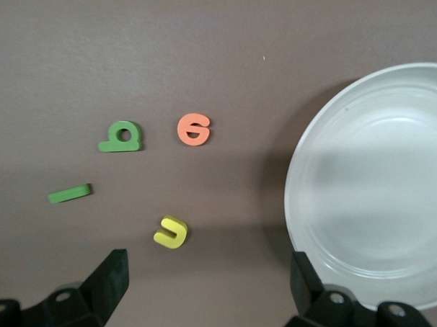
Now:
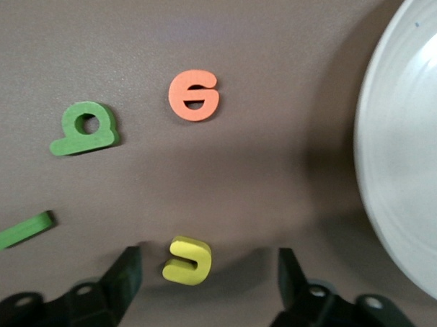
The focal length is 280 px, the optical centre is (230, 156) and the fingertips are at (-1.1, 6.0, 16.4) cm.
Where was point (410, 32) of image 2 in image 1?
[341, 114]
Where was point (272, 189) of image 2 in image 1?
[235, 195]
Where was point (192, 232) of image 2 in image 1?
[177, 214]
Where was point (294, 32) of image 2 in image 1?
[267, 98]
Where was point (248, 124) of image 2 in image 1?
[226, 152]
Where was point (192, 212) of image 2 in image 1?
[180, 202]
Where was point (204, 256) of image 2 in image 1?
[182, 231]
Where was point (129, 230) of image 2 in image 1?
[137, 205]
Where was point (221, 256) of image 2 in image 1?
[194, 232]
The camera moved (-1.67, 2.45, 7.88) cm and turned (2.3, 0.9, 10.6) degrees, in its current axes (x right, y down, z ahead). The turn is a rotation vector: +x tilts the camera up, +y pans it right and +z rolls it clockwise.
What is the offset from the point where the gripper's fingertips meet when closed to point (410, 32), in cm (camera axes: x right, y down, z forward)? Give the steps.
In image 1: (341, 114)
Lens distortion: small
With the camera's turn undone = (341, 114) rotated by (-2.3, -0.9, -10.6) degrees = (327, 107)
Disparity in x = 327 - 410 = -83 px
Pixels from centre = 327 - 230 = 97 px
Depth = (focal length · move right - pixels from centre · move ahead) / disparity = (280 · (-1.67) - 97 · 7.88) / (-83) = (-467.6 - 764.36) / (-83) = -1231.96 / (-83) = 14.8 cm
Right of the camera ≈ 9.7 cm
Down from the camera ≈ -6.7 cm
From the fingertips = (right, down, depth) - fingertips = (9.7, -6.7, 14.8) - (-1.1, 6.0, 16.4) = (10.8, -12.7, -1.6) cm
Between the fingers? no
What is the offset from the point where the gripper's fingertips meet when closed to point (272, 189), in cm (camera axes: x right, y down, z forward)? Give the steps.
In image 1: (235, 195)
Lens distortion: small
With the camera's turn undone = (235, 195) rotated by (-2.3, -0.9, -10.6) degrees = (239, 205)
Disparity in x = 239 - 272 = -33 px
Pixels from centre = 239 - 230 = 9 px
Depth = (focal length · move right - pixels from centre · move ahead) / disparity = (280 · (-1.67) - 9 · 7.88) / (-33) = (-467.6 - 70.92) / (-33) = -538.52 / (-33) = 16.3 cm
Right of the camera = (x - centre x) · depth / focal length = (272 - 230) · 16.3 / 280 = 2.4 cm
Down from the camera = (y - centre y) · depth / focal length = (189 - 156) · 16.3 / 280 = 1.9 cm
From the fingertips = (right, down, depth) - fingertips = (2.4, 1.9, 16.3) - (-1.1, 6.0, 16.4) = (3.5, -4.1, -0.1) cm
Between the fingers? no
